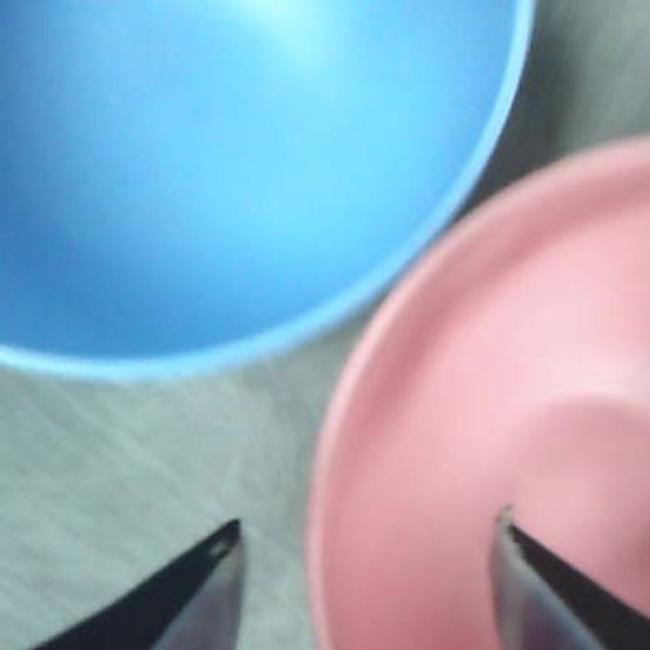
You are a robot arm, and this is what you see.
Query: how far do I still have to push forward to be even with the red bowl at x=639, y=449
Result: ~0.058m.
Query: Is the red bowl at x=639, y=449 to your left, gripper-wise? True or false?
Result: False.
